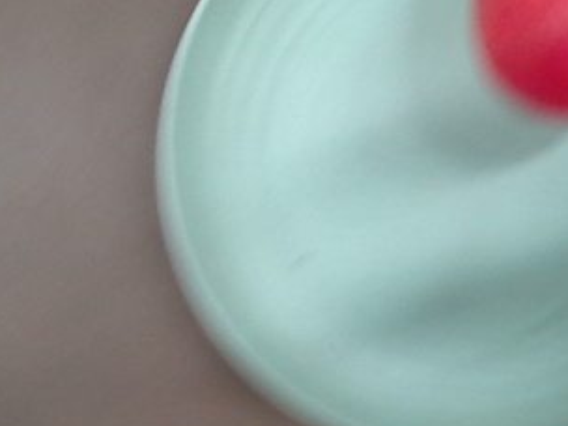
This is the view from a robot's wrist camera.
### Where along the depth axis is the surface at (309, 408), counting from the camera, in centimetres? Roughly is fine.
28 cm.

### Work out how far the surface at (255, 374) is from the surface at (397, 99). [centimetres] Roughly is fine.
13 cm.

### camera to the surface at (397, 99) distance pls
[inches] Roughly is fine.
11 in.

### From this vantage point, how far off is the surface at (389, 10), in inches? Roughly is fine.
11 in.

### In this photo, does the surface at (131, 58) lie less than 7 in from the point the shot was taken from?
No.

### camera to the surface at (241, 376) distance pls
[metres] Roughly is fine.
0.31 m.

